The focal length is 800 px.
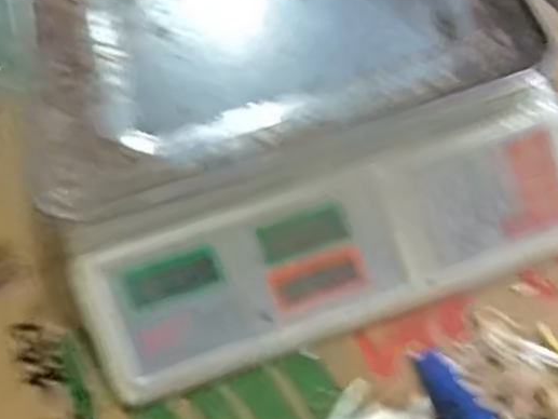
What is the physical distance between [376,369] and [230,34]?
24.6cm

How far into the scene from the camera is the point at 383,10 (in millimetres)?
540

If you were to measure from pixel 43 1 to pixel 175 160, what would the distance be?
0.551 feet

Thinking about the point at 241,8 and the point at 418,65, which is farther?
the point at 241,8

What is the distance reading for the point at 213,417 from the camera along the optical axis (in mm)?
535

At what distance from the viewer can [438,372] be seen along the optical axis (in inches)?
17.31

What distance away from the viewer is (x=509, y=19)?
508 mm

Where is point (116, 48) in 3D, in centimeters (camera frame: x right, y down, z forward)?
(-11.2, -11.2, 56.5)

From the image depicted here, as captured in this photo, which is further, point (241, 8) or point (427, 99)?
point (241, 8)

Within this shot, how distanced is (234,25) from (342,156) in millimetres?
129

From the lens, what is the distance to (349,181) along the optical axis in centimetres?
51.2

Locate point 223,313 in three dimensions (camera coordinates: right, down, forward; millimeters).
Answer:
(-33, 64, 517)

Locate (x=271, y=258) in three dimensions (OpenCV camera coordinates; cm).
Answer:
(-0.4, 3.0, 51.9)

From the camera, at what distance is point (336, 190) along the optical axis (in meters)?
0.513

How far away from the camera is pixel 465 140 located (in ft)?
1.660

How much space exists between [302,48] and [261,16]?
44mm

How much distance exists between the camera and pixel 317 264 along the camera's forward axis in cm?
52.0

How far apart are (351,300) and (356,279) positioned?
0.56 inches

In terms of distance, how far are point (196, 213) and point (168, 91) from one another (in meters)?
0.089

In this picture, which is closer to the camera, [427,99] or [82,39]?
[427,99]

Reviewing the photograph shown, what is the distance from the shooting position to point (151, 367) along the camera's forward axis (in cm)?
51.9
